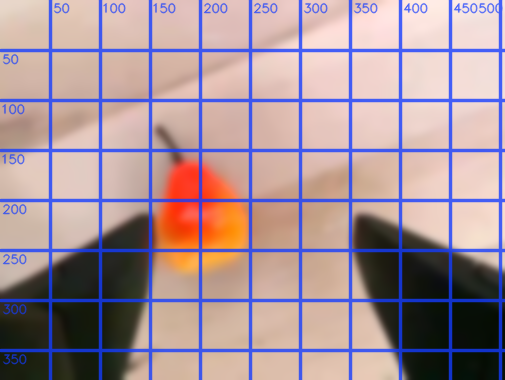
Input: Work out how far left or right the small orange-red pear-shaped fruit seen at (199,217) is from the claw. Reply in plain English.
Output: 17 mm to the left, more or less.
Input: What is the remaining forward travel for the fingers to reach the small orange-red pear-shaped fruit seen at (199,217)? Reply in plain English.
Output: 9 mm in the pointing direction.
